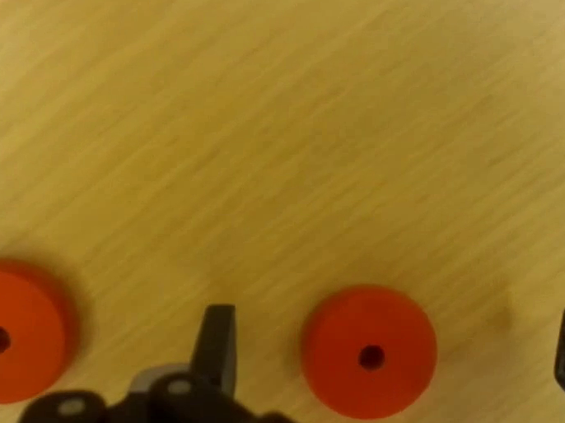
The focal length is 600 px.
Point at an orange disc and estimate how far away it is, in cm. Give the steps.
Pixel: (368, 350)
Opposite edges: (302, 352), (436, 352)
Span in pixels = 436 - 302 = 134 px
Physical span: about 3.6 cm
Depth = focal length * physical span / span in pixels = 600 * 3.6 / 134 = 16.1 cm
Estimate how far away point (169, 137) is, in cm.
15.7
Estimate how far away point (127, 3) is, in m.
0.150
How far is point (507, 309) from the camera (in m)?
0.174
